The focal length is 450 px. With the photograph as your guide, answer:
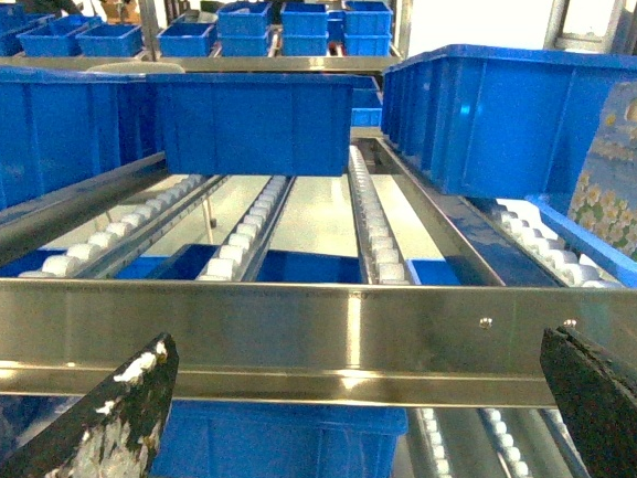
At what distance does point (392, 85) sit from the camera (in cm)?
93.5

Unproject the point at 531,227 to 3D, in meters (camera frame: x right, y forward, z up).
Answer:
(0.240, 0.498, 0.012)

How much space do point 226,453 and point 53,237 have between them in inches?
17.60

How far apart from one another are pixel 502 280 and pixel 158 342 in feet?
0.923

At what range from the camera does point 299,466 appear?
73.8 cm

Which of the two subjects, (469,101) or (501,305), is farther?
(469,101)

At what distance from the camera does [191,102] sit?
2.446 ft

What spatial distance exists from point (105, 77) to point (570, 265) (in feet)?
2.152

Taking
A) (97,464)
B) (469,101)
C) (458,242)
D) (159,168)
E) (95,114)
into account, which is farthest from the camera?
(159,168)

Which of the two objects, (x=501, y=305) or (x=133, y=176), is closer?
(x=501, y=305)

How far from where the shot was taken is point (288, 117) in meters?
0.748

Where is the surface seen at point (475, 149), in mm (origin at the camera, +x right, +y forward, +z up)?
(185, 526, 106)

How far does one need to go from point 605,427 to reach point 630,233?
35.3 centimetres

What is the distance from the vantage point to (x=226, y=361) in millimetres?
315

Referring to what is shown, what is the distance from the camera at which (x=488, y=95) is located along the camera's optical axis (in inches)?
19.77

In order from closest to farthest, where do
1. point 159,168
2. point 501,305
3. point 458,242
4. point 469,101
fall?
point 501,305 < point 458,242 < point 469,101 < point 159,168

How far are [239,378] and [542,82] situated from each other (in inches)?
17.59

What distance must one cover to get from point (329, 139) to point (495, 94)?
0.317m

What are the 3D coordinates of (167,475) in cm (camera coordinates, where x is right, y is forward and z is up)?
(-25.7, 75.5, -40.4)

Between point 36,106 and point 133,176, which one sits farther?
point 133,176

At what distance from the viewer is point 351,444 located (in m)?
0.717

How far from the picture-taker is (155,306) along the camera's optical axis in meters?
0.306

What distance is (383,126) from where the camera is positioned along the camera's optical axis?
108.8 centimetres
